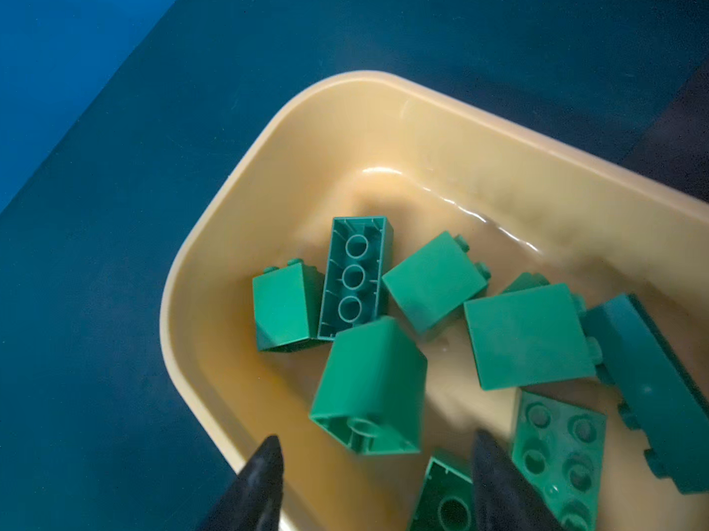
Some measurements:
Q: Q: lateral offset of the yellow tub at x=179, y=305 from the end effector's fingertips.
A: Close to 9.0 centimeters to the left.
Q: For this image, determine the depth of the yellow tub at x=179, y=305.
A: Maybe 16.0 centimeters.
